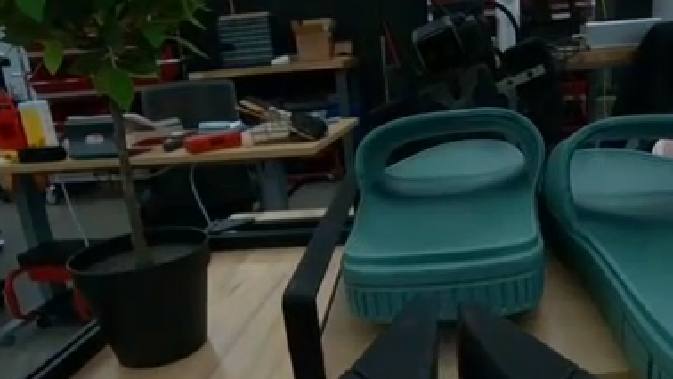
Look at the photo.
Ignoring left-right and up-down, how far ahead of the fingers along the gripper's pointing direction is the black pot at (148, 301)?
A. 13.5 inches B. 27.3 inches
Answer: A. 13.5 inches
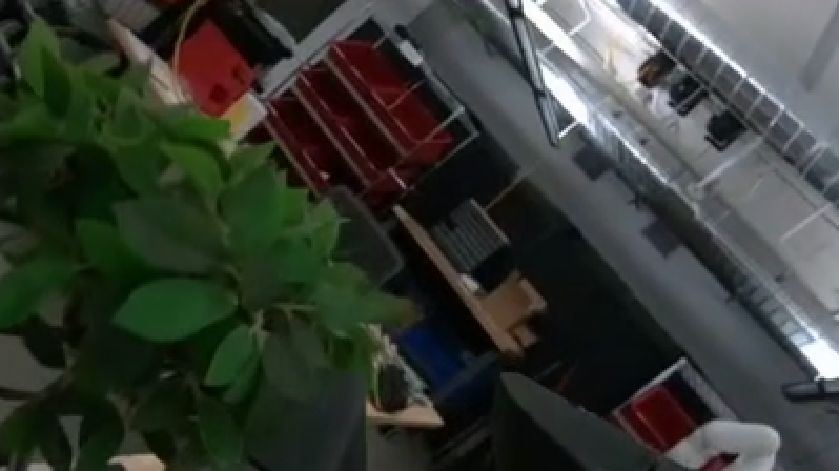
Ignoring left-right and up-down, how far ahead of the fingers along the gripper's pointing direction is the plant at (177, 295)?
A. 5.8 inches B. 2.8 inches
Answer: A. 5.8 inches
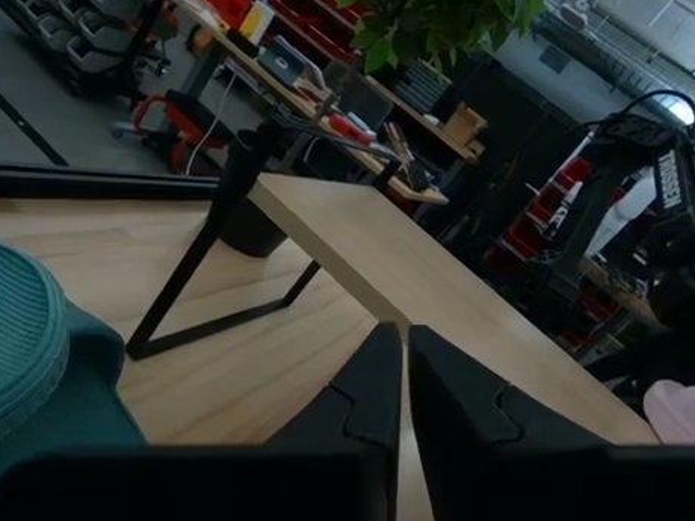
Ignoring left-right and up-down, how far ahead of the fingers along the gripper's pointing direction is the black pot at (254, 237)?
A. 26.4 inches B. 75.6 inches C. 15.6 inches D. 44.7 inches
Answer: C. 15.6 inches
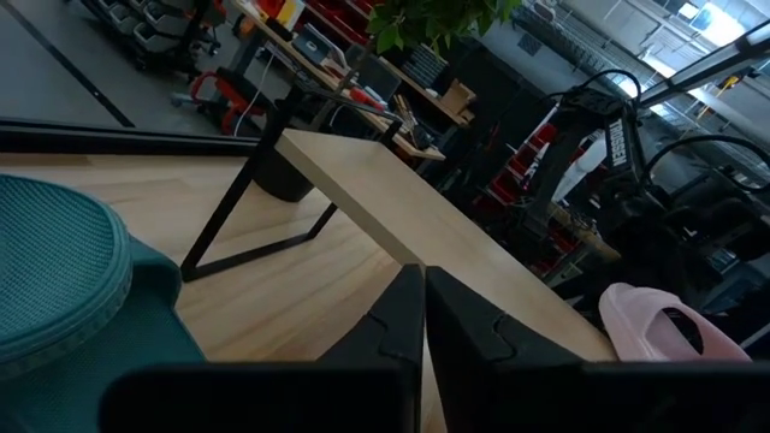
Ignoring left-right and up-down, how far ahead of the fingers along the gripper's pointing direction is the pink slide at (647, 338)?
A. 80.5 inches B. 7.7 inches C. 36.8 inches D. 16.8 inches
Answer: B. 7.7 inches
